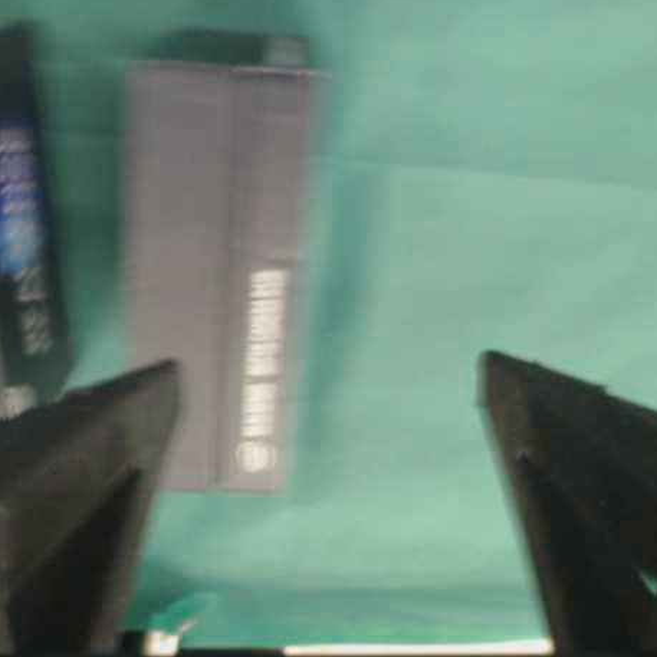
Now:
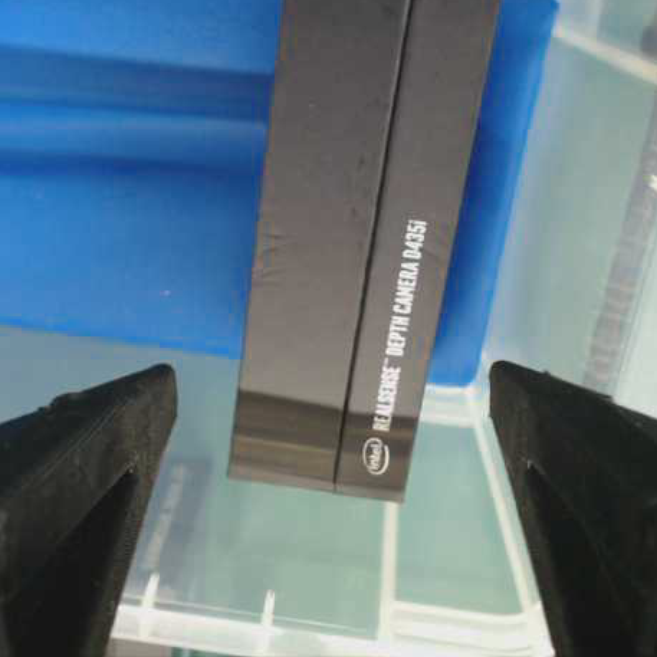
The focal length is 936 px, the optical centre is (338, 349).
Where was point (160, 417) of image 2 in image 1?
on the gripper
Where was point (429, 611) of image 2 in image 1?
out of view
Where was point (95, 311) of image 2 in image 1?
out of view
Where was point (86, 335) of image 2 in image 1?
out of view
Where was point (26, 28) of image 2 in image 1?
out of view
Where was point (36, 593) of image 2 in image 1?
on the gripper
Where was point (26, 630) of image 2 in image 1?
on the gripper
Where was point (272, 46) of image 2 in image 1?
out of view
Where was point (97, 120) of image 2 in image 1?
out of view
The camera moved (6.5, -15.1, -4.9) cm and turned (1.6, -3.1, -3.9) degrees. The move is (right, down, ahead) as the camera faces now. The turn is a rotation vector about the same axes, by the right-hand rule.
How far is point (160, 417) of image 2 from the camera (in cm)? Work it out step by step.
Same point in image 1: it moves with the camera, so can't triangulate
Depth ≈ 14.9 cm
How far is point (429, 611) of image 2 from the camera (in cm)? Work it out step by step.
Same point in image 1: out of view, so can't triangulate
Depth ≈ 25.1 cm
